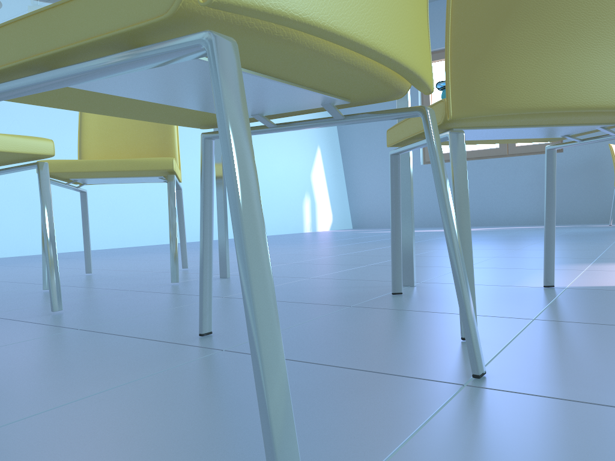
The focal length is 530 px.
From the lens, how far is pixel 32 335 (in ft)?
3.05

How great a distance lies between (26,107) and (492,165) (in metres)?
4.36

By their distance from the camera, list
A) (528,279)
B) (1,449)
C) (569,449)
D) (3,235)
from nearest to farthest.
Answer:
1. (569,449)
2. (1,449)
3. (528,279)
4. (3,235)

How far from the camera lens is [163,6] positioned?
363 millimetres

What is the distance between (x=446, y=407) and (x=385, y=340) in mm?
280

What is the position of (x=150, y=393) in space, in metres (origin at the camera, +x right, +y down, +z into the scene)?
(-0.18, 0.18, 0.59)

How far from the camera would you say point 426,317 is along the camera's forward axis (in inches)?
37.6

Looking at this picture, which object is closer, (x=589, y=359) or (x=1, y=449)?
(x=1, y=449)

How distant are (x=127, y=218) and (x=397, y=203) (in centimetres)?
320

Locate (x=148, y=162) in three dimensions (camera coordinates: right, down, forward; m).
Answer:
(-0.47, -0.20, 1.57)

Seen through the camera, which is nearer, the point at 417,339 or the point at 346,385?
the point at 346,385

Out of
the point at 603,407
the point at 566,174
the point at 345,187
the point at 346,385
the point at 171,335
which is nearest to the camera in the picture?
the point at 603,407

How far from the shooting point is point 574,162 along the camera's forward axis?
17.1 ft

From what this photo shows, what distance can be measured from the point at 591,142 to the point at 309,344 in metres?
0.70

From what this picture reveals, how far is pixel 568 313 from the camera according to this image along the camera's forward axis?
95 centimetres

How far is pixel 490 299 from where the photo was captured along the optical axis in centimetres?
112

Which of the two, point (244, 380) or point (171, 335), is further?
point (171, 335)

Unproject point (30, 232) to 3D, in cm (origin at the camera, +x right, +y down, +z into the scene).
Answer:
(-178, 1, 342)

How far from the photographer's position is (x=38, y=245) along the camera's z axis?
346 cm

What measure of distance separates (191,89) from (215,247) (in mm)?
2994

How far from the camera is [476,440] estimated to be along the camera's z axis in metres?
0.44

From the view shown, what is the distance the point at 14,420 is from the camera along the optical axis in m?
0.53

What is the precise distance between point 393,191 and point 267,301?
902 mm
